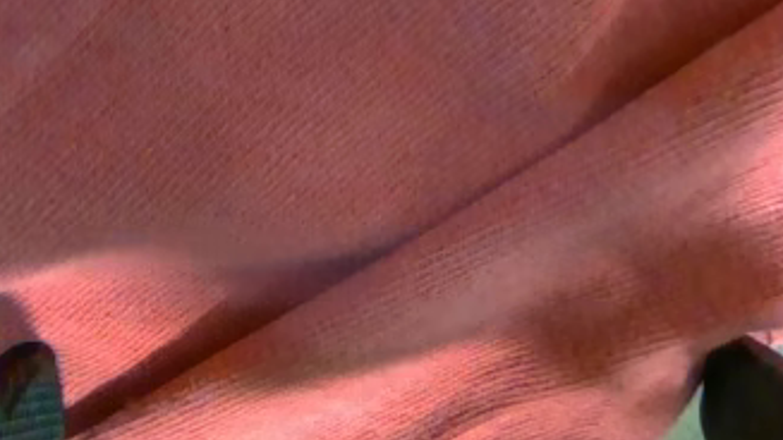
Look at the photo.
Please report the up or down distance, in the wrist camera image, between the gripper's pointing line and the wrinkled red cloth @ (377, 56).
Up: 45 mm

